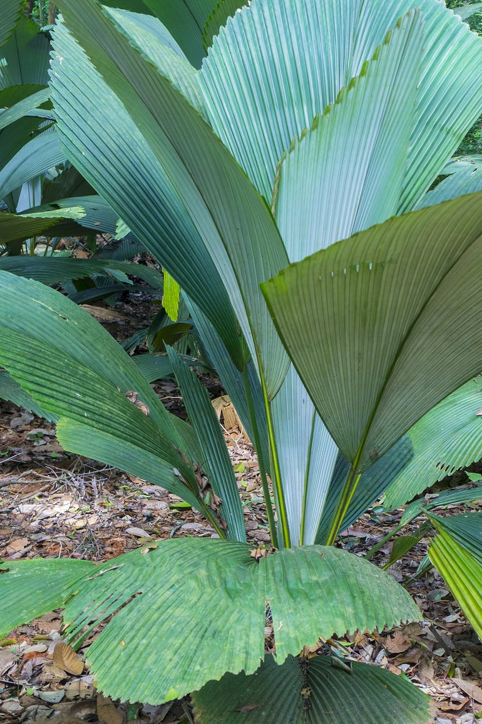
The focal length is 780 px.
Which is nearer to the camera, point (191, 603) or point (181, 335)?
point (191, 603)

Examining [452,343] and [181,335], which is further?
[181,335]

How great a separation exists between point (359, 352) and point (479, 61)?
46cm

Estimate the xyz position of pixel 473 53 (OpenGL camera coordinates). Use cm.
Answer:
(29, 39, -97)

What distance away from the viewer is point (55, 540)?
1640mm

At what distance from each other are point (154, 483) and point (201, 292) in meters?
0.27

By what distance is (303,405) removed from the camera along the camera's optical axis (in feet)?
3.58

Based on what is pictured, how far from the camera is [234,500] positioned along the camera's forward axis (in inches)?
46.5

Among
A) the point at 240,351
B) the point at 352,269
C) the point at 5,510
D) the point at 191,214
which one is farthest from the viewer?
the point at 5,510

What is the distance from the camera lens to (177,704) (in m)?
1.19

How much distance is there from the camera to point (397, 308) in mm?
721

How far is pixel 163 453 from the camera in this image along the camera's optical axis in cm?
108

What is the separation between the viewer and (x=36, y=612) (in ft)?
2.50

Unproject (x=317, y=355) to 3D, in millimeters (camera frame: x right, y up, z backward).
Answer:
(76, 6, -771)

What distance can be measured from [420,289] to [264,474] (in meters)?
0.48

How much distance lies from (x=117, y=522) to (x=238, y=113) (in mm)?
1051

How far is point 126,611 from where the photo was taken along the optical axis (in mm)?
720

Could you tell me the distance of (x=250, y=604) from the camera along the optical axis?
0.72 metres

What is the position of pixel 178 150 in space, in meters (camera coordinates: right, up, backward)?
(-0.06, 0.21, -0.79)

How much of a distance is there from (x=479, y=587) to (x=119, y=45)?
0.76 metres

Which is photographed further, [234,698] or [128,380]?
[128,380]

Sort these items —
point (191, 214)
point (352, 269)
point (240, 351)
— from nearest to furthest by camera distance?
point (352, 269) → point (191, 214) → point (240, 351)

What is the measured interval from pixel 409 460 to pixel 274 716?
42 cm
